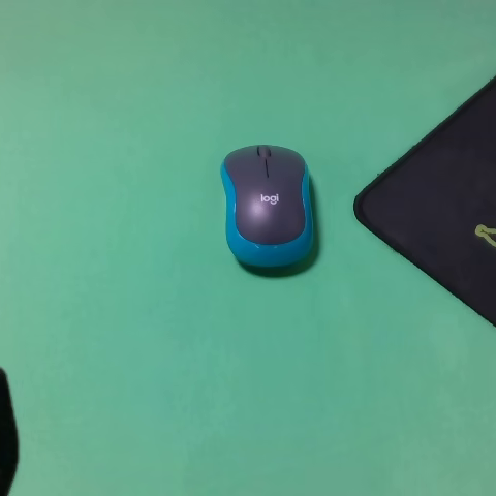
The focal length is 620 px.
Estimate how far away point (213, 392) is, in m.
0.359
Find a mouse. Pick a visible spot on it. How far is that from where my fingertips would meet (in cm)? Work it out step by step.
Where the fingertips would meet: at (260, 404), depth: about 12.4 cm
Mouse: at (265, 178), depth: about 39.3 cm
Ahead = object depth - fingertip depth = 39.3 - 12.4 = 26.9 cm
Right of the fingertips: about 1.0 cm
Down from the fingertips: about -7.6 cm
Total distance = sqrt(ahead^2 + right^2 + down^2) = sqrt(26.9^2 + 1.0^2 + (-7.6)^2) = 28.0 cm
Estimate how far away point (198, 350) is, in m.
0.372
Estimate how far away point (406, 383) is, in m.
0.365
